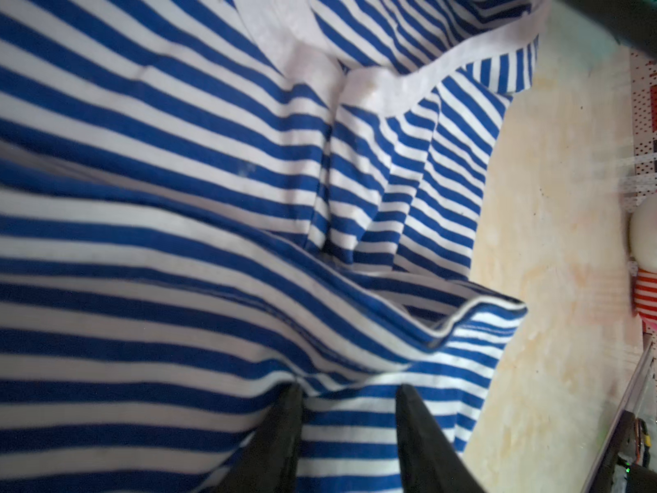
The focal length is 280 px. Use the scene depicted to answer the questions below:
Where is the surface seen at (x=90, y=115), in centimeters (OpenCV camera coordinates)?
(-5.5, -2.9, 6.7)

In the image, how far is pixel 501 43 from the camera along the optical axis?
0.137 metres

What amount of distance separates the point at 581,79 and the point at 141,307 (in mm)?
378

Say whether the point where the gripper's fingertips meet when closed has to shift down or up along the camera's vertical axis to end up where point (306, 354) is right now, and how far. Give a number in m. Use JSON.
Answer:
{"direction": "up", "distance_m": 0.019}

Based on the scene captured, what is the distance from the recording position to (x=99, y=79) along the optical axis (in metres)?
0.068

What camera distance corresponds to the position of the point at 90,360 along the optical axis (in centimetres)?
6.5

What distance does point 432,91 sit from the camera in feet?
0.411

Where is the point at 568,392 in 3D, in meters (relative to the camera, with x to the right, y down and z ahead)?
(0.225, 0.128, 0.247)

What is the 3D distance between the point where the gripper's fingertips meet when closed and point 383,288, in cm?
3.9

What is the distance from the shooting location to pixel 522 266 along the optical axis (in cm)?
19.6

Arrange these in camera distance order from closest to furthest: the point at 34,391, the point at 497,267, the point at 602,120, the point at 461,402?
the point at 34,391, the point at 461,402, the point at 497,267, the point at 602,120

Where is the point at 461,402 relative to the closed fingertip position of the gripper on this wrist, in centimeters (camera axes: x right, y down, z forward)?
(5.6, 1.7, 2.8)

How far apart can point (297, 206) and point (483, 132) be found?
12.5 cm

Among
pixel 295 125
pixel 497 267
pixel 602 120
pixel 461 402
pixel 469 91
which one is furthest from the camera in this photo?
pixel 602 120

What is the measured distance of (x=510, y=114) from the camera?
0.181 meters

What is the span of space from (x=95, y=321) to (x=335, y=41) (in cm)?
11.3

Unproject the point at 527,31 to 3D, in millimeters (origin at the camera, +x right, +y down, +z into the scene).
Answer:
(107, -108, 141)

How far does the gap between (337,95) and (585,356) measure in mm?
349

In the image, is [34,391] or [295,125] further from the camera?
[295,125]

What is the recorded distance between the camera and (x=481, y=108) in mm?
150

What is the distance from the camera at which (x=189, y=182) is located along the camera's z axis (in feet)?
0.257

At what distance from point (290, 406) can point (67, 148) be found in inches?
3.25

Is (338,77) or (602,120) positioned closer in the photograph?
(338,77)

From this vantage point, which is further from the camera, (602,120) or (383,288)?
(602,120)

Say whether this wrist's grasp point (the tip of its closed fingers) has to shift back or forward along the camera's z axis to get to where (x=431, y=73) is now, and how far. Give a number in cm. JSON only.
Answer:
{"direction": "forward", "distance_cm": 2.2}

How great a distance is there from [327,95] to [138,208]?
0.068 m

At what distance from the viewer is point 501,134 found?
0.175m
